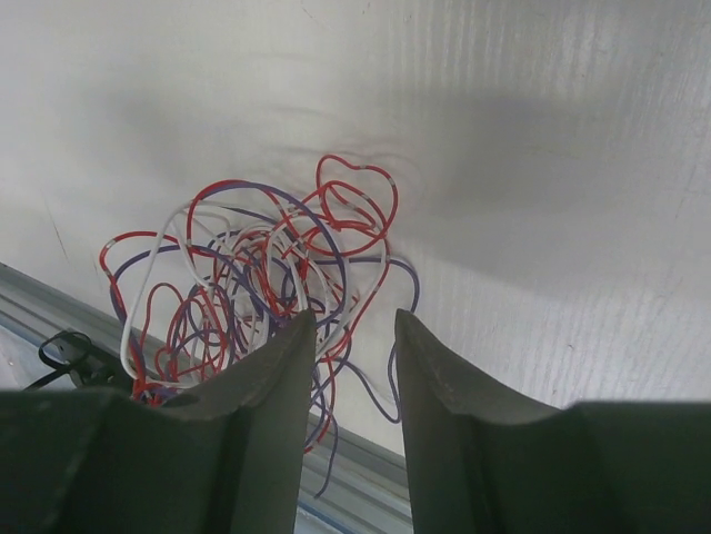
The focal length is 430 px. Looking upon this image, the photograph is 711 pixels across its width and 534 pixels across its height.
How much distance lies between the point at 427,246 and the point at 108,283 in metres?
0.27

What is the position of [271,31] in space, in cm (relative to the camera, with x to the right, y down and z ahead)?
(-3.3, -9.4, 16.8)

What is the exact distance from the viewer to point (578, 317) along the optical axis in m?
0.15

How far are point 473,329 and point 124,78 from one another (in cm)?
21.3

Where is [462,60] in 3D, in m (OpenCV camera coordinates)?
(0.034, -0.068, 0.138)

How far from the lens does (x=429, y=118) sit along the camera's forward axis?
15.1 cm

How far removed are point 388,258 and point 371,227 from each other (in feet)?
0.05

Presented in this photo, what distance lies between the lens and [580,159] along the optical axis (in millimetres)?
133

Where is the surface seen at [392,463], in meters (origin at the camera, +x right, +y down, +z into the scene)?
(0.021, 0.109, 0.247)

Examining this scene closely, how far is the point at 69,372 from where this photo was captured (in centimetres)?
37.7

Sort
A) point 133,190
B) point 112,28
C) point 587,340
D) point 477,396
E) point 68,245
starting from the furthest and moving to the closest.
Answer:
point 68,245, point 133,190, point 112,28, point 587,340, point 477,396

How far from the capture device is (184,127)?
214 millimetres

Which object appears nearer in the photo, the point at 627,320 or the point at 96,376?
the point at 627,320

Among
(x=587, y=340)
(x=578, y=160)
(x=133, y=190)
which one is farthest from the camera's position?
(x=133, y=190)

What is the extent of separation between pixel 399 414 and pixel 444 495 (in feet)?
0.51

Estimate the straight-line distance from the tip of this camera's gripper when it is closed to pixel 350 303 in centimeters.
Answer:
5.7

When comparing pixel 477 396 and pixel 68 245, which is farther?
pixel 68 245

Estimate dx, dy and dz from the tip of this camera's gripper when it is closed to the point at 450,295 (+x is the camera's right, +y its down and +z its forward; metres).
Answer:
(0.040, -0.008, 0.029)

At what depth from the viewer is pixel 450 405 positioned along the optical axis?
7.0 cm

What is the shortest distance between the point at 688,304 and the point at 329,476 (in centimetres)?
23.0

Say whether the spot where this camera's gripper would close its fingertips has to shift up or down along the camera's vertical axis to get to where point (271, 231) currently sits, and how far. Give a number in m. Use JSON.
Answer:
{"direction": "up", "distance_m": 0.037}

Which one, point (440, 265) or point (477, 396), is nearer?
point (477, 396)

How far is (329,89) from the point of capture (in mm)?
166

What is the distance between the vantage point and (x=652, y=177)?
0.13 meters

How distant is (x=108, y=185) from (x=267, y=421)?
256 mm

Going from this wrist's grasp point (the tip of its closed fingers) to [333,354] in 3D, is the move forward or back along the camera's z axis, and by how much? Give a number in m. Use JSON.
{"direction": "forward", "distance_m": 0.074}

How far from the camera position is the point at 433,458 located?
3.15 inches
